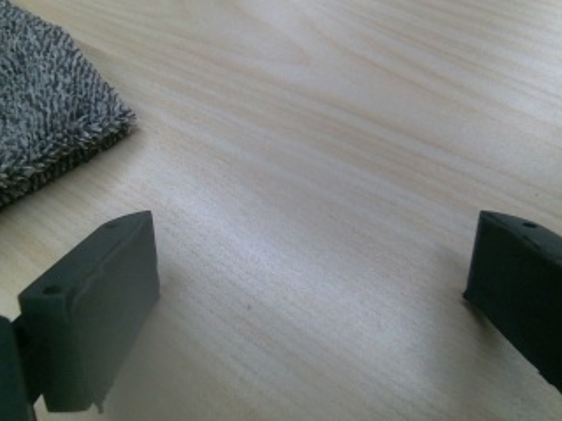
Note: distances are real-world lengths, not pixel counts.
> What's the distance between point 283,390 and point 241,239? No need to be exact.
About 0.04 metres
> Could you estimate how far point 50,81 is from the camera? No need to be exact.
About 0.11 metres
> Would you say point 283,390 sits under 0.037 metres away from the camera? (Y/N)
N
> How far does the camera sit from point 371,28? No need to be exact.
About 0.15 metres
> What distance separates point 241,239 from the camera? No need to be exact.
About 0.11 metres
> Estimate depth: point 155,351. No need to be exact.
About 0.10 metres
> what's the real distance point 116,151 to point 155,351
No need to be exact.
About 0.07 metres
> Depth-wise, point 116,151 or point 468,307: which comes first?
Point 468,307
